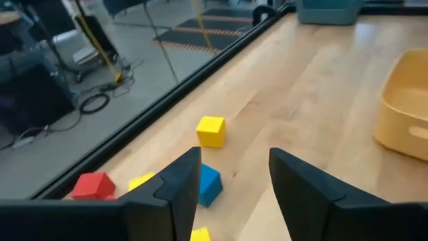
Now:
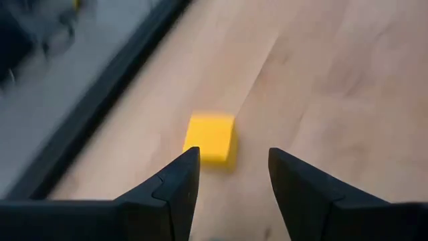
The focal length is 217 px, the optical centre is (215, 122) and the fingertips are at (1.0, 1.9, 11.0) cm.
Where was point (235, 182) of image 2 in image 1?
[221, 152]
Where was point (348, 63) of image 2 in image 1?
[289, 107]
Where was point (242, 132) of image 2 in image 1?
[229, 132]
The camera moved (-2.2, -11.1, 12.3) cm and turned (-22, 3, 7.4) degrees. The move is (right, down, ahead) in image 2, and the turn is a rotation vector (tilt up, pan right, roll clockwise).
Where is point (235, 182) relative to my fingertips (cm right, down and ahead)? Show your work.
In image 1: (221, 152)
Lens distortion: small
With the camera's turn undone = (221, 152) rotated by (22, -3, -7.4) degrees = (208, 67)
Parallax in y = 67 − 182 = -115 px
Pixels from centre = 67 − 122 = -55 px
Depth = (focal length × move down − pixels from centre × move ahead) ÷ parallax = (217 × (-11.1) − (-55) × 12.3) ÷ (-115) = (-2408.7 − (-676.5)) ÷ (-115) = -1732.2 ÷ (-115) = 15.1 cm
Right of the camera = (x − centre x) × depth ÷ focal length = (235 − 215) × 15.1 ÷ 217 = 1.4 cm
Down from the camera = (y − centre y) × depth ÷ focal length = (182 − 122) × 15.1 ÷ 217 = 4.2 cm
Offset = (right, down, depth) − fingertips = (1.4, 4.2, 15.1) − (1.0, 1.9, 11.0) = (0.4, 2.3, 4.1) cm
Between the fingers? no
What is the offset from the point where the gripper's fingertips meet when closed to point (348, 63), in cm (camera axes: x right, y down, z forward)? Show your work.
In image 1: (289, 107)
Lens distortion: small
With the camera's turn undone = (289, 107) rotated by (22, -3, -7.4) degrees = (276, 7)
Parallax in x = 276 − 348 = -72 px
Pixels from centre = 276 − 215 = 61 px
Depth = (focal length × move right − pixels from centre × move ahead) ÷ parallax = (217 × (-2.2) − 61 × 12.3) ÷ (-72) = (-477.4 − 750.3) ÷ (-72) = -1227.7 ÷ (-72) = 17.1 cm
Right of the camera = (x − centre x) × depth ÷ focal length = (348 − 215) × 17.1 ÷ 217 = 10.5 cm
Down from the camera = (y − centre y) × depth ÷ focal length = (63 − 122) × 17.1 ÷ 217 = -4.6 cm
Offset = (right, down, depth) − fingertips = (10.5, -4.6, 17.1) − (1.0, 1.9, 11.0) = (9.5, -6.5, 6.1) cm
Between the fingers? no
